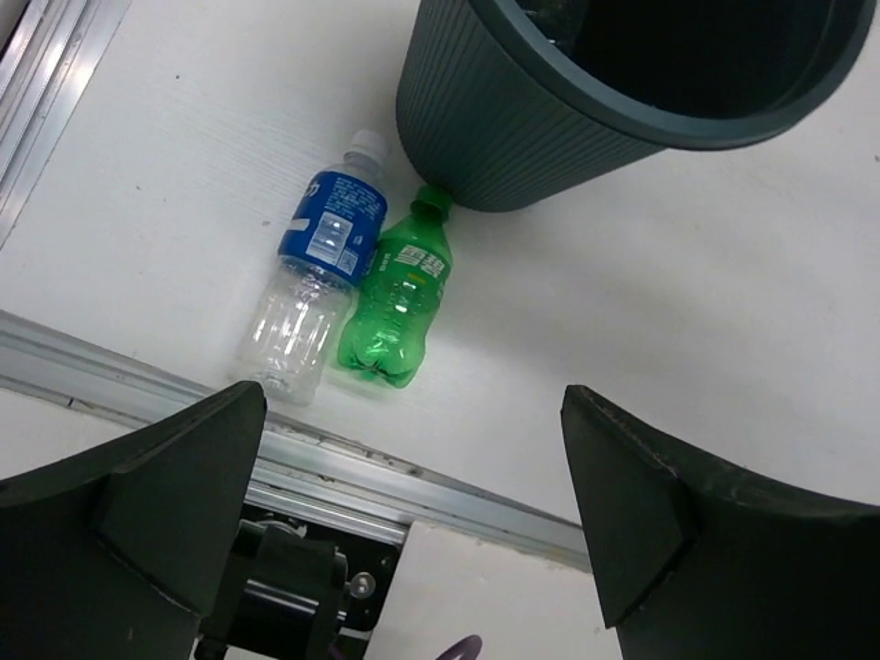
the green bottle how wide
Reply in plain English.
=> I'd say 0.06 meters.
What's the straight distance from the green bottle at <402, 289> over to the white cap at <367, 143>? Reply in plain English.
=> About 0.11 meters apart.
